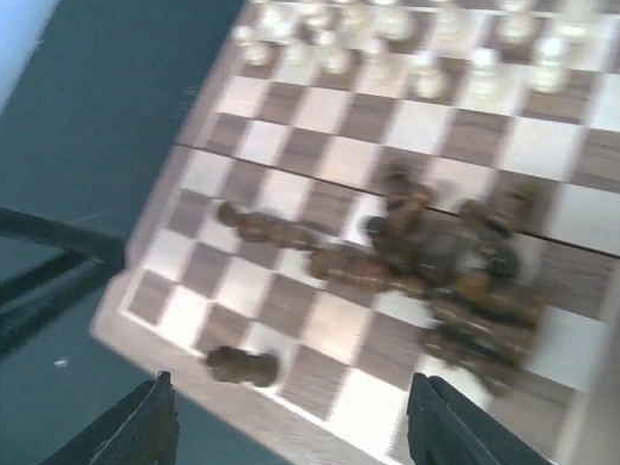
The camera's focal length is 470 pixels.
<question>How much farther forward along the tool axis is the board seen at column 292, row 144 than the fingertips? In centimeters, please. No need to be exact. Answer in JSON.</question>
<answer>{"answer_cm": 21}</answer>
